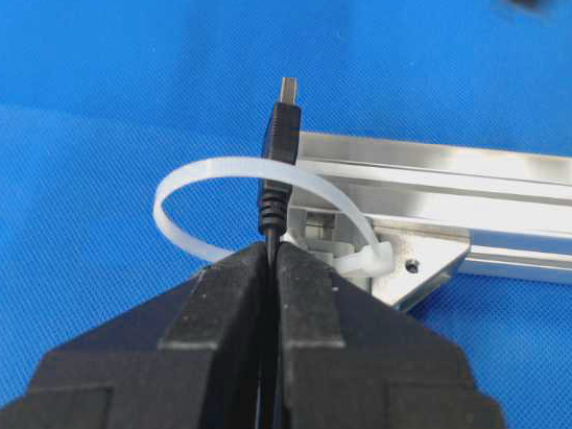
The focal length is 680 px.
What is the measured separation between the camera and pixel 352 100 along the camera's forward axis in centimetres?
25.3

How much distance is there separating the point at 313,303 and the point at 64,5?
221 millimetres

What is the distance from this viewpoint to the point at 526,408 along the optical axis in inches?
7.61

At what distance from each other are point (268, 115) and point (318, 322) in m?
0.164

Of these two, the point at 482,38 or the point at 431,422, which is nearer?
the point at 431,422

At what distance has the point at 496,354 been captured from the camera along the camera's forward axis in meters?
0.202

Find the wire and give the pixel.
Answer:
[278, 155]

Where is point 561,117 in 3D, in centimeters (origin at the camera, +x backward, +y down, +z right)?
(-25.1, -3.6, 10.1)

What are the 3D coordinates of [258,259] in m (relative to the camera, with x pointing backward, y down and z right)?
(-0.144, 0.010, -0.006)

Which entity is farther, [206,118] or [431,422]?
[206,118]

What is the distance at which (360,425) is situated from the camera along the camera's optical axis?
69 millimetres

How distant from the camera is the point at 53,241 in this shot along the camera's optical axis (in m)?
0.220

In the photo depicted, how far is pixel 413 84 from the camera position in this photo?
258 millimetres

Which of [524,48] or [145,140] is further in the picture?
[524,48]

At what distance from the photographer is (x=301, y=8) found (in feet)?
0.914

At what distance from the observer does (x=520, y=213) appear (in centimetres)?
19.4

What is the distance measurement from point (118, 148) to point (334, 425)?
18.8 cm

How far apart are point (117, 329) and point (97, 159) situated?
159 millimetres
